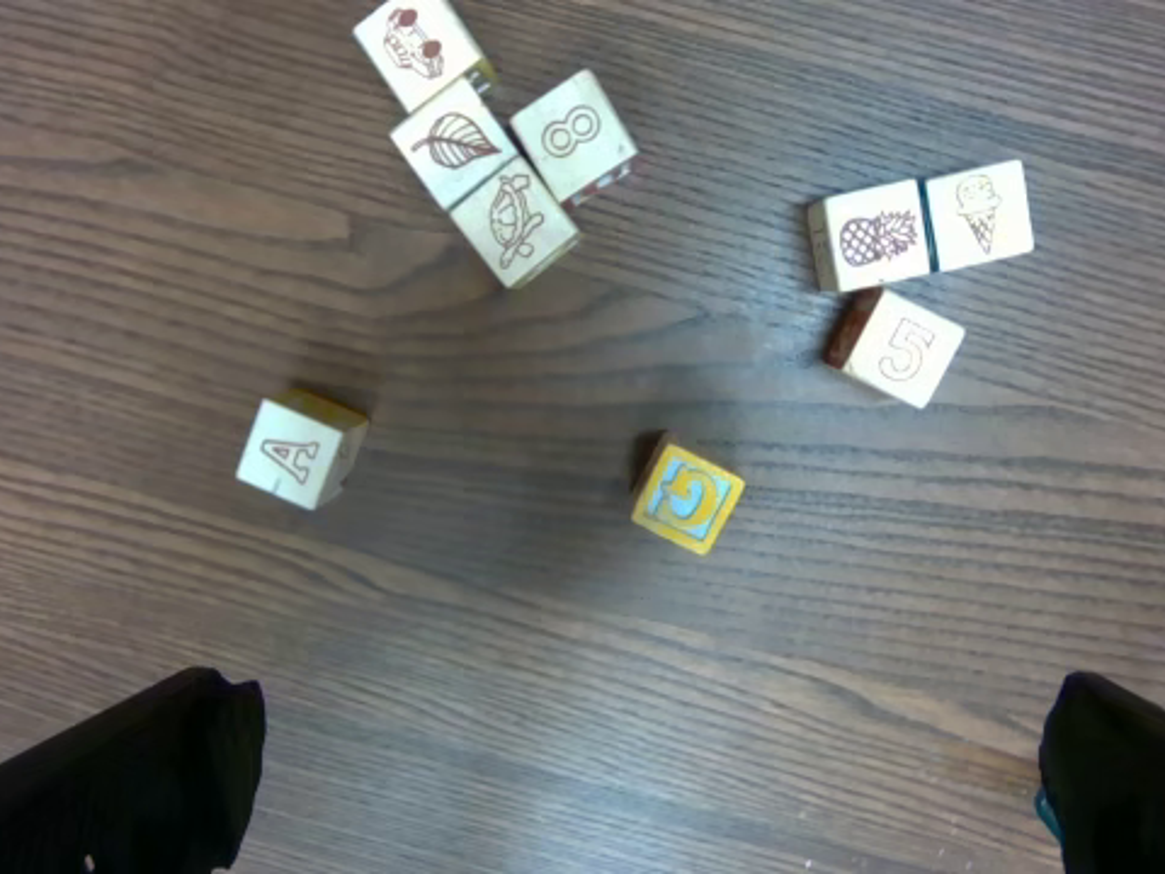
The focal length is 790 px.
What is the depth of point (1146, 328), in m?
0.28
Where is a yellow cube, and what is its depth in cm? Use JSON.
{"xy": [692, 489], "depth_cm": 26.5}
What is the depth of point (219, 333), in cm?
29.0
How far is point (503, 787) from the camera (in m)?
0.32
